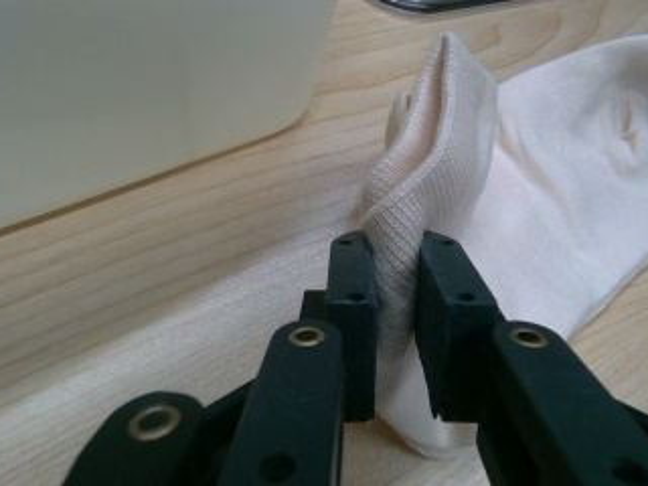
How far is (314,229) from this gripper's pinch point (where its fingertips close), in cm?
3.5

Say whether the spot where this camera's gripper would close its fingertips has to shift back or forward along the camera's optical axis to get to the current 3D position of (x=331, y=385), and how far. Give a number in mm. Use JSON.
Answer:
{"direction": "back", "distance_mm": 53}

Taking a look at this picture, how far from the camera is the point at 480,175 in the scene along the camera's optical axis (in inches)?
4.49

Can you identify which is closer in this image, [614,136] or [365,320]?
[365,320]

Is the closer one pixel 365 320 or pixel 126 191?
pixel 365 320

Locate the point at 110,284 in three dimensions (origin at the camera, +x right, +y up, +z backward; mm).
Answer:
(-57, -11, -120)

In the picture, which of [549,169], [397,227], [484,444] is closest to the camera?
[484,444]

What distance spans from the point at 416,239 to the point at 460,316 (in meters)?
0.028

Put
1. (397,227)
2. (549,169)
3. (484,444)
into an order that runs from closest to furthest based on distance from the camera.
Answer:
(484,444) → (397,227) → (549,169)

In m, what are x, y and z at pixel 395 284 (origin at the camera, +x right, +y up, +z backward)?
(0.016, -0.009, -0.096)

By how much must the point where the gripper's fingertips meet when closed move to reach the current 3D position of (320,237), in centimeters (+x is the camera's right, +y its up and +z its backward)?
(-1.7, 0.9, -2.6)

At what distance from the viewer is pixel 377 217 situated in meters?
0.097

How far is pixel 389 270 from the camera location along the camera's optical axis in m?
0.097

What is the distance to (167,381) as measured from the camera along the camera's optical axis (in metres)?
0.110

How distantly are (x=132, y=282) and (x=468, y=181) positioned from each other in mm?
92

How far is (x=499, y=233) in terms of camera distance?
5.29 inches

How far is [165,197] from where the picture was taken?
0.136 metres

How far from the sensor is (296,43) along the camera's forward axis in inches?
4.85

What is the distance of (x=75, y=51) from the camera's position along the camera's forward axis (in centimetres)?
8.8

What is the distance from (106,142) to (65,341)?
5.0cm

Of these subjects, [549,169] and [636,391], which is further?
[549,169]

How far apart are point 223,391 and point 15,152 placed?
0.236 feet

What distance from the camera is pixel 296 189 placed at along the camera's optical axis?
0.481 feet

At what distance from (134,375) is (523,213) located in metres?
0.124

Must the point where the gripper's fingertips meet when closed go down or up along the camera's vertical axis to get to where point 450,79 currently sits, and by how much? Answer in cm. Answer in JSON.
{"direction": "up", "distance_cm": 4.6}

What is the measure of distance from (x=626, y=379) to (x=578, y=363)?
0.311 ft

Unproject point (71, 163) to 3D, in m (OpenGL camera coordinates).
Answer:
(-0.062, 0.020, -0.112)
